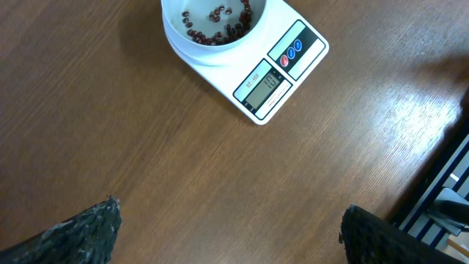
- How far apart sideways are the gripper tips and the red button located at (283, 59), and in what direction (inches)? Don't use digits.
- Three inches right.
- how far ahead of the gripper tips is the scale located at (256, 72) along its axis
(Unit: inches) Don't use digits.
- Ten inches.
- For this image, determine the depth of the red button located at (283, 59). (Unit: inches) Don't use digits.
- Thirteen inches.
